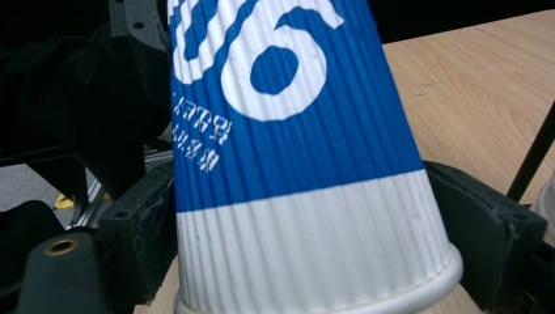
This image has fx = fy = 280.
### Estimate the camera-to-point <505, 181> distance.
22.5cm.

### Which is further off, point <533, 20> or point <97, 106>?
Point <533, 20>.

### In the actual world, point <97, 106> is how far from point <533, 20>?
60.8cm.

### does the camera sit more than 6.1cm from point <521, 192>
Yes.

